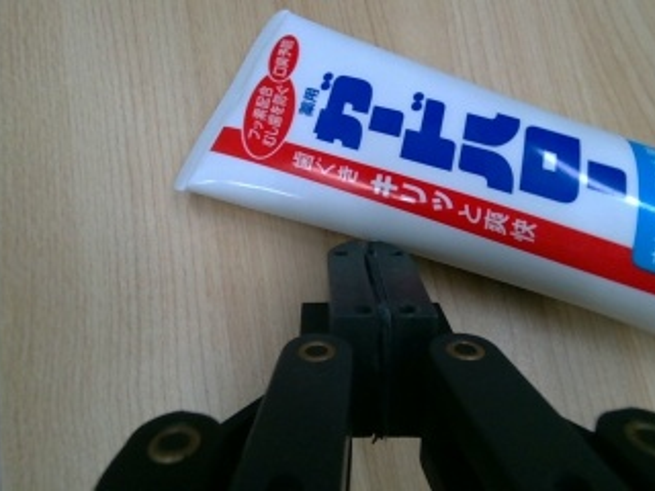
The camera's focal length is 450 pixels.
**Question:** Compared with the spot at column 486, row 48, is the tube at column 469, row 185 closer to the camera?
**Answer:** yes

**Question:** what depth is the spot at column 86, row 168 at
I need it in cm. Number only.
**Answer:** 11.6

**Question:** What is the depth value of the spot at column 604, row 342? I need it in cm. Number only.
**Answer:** 11.7

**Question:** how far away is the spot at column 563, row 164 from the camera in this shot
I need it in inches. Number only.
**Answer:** 4.0

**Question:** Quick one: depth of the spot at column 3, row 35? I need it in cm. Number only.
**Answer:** 12.3

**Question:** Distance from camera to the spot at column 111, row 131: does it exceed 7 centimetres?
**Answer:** yes

